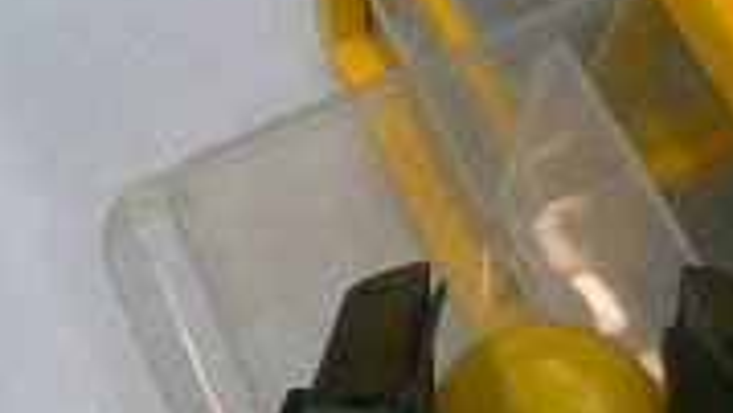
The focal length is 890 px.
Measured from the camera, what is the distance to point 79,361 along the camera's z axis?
323 mm

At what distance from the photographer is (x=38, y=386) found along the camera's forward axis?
0.320 m

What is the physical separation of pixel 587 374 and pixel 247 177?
71 mm

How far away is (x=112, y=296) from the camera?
334 mm

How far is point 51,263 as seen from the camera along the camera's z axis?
33.9 centimetres

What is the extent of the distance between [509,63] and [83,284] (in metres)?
0.231

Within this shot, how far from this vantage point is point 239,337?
5.06 inches

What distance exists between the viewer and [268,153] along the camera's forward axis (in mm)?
140

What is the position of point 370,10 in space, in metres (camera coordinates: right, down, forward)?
(0.003, -0.073, 0.345)

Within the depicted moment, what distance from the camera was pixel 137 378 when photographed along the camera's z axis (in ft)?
1.054

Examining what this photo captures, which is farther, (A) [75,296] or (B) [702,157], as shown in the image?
(A) [75,296]

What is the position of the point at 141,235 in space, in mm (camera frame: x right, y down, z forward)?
(-32, 4, 133)

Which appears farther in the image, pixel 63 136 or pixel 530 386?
pixel 63 136

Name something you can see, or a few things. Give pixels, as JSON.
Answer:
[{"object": "clear drawer", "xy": [214, 243]}]

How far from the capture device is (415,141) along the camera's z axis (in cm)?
15.1

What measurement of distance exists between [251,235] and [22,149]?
0.821 feet

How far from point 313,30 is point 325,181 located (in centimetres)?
25.1
